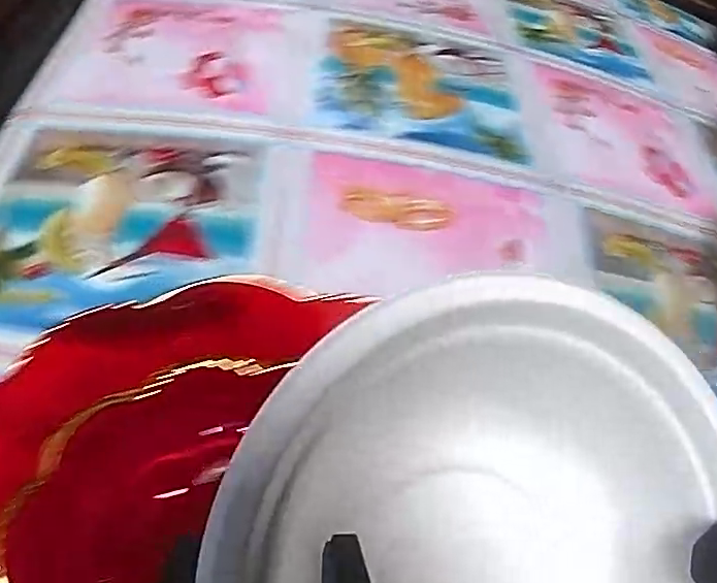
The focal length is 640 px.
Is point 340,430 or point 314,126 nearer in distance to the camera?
point 340,430

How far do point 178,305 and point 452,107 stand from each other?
0.238 meters

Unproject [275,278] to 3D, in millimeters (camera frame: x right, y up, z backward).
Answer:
(-35, 6, -266)

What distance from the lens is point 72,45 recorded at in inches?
13.70

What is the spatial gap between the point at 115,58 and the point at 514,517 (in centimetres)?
33.5

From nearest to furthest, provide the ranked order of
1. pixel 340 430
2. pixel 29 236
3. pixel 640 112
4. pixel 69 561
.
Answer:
pixel 340 430, pixel 69 561, pixel 29 236, pixel 640 112

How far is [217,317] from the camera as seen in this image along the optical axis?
7.92 inches

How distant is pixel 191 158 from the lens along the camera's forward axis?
0.301 m

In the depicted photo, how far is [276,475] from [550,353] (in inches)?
2.72

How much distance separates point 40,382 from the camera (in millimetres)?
174

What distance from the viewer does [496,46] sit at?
1.427 ft

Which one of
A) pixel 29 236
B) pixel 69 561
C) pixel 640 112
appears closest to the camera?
pixel 69 561

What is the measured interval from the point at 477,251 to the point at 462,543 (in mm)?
180

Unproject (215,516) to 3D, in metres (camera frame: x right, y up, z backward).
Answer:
(-0.025, -0.039, -0.103)

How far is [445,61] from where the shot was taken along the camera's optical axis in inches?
15.90

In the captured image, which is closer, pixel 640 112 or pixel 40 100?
pixel 40 100

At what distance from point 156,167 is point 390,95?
14.8 centimetres

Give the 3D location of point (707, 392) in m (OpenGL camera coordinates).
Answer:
(0.089, -0.022, -0.141)

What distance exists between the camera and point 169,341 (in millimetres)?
196

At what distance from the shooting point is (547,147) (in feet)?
1.209

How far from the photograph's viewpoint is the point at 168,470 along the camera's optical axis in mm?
193

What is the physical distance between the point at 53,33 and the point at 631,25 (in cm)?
50.7

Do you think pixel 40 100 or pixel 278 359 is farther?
pixel 40 100
